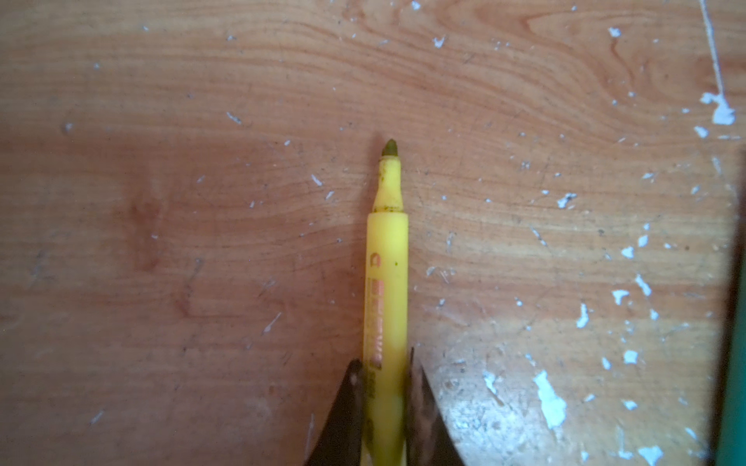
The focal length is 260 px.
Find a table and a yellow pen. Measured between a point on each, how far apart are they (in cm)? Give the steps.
Table: at (162, 202), depth ≈ 9.9 cm
Yellow pen: at (385, 282), depth ≈ 8.5 cm
Gap across the image ≈ 8.8 cm
Depth gap = 9.9 - 8.5 = 1.4 cm
Distance = √(gap across the image² + depth gap²) = √(8.8² + 1.4²) = 8.9 cm
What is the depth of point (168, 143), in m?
0.10
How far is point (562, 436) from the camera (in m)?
0.10
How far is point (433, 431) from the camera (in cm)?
6.1
